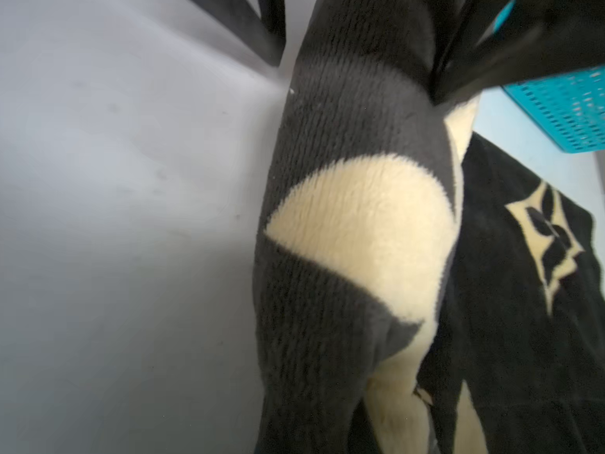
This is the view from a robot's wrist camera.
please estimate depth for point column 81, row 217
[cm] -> 9.8
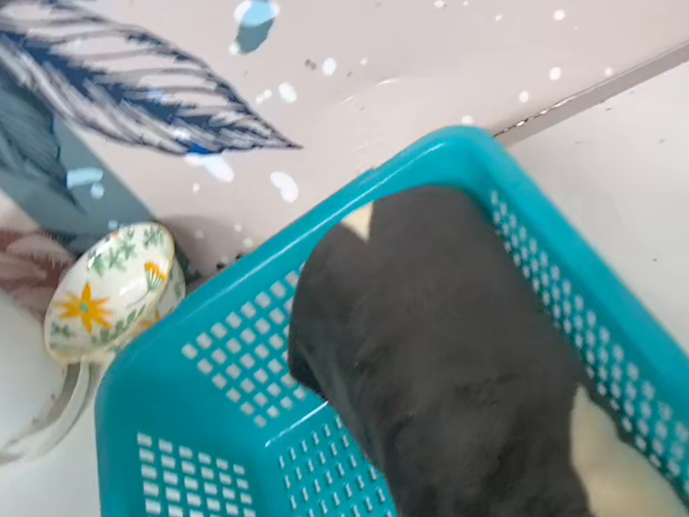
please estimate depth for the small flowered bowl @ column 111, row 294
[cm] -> 52.3
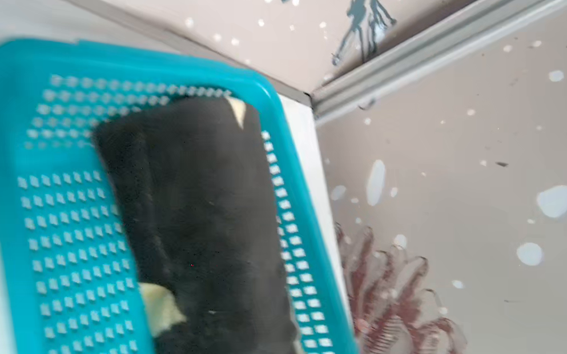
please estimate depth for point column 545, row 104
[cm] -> 50.6
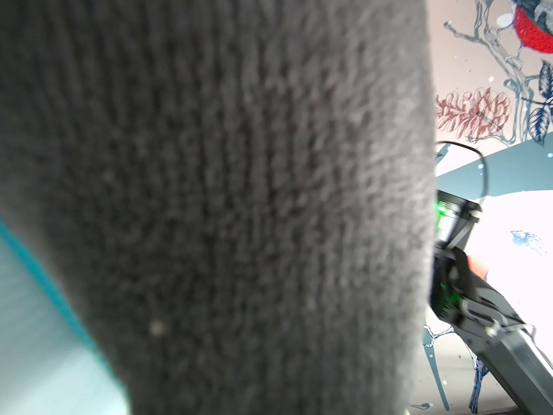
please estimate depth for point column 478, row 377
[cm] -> 60.6
